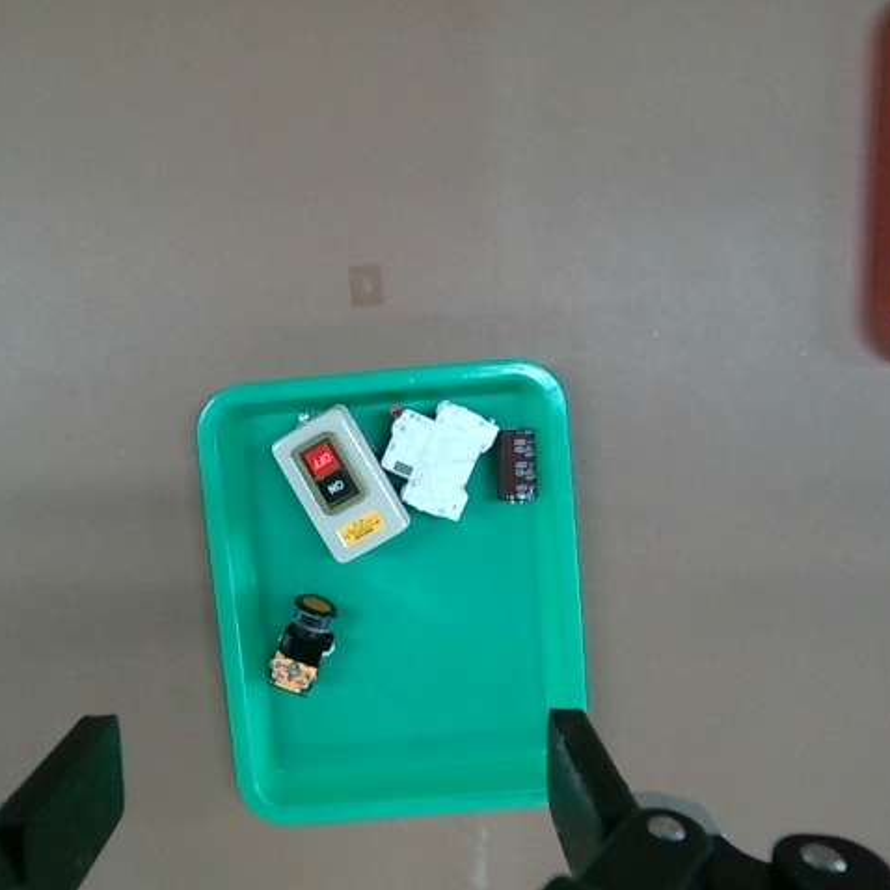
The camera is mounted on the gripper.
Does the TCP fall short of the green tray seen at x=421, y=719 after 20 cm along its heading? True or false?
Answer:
true
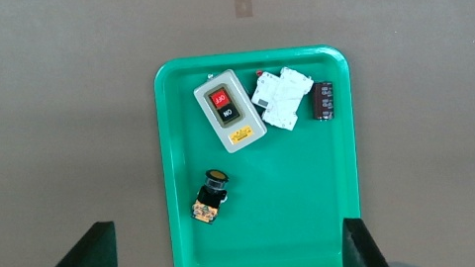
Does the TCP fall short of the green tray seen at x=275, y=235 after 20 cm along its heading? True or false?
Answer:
true
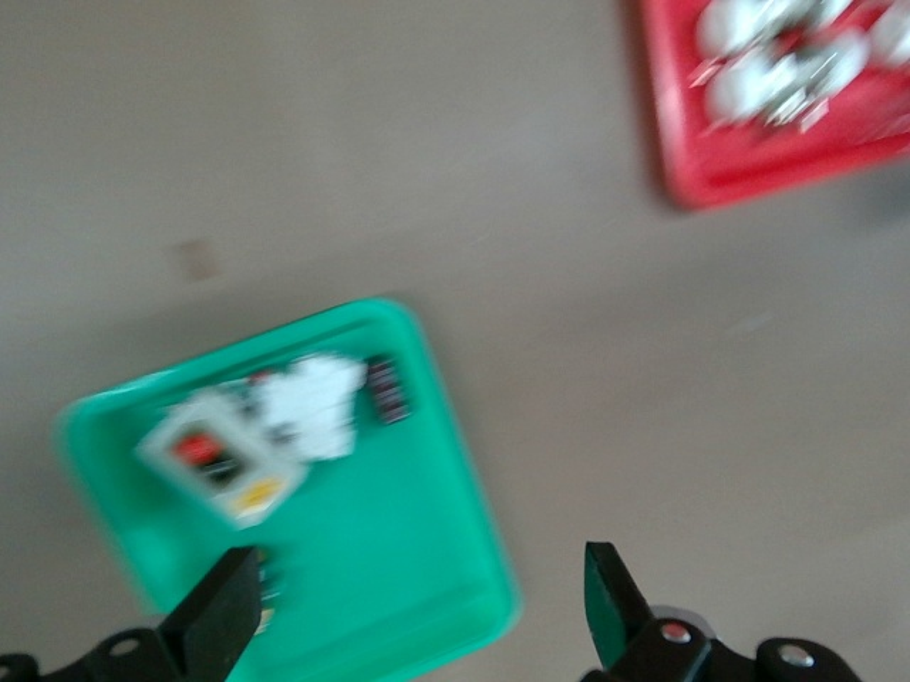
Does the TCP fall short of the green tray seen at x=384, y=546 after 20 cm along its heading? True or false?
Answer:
true
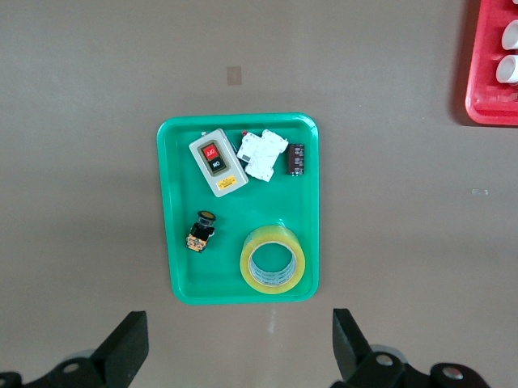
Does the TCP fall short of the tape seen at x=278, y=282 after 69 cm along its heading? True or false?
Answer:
false
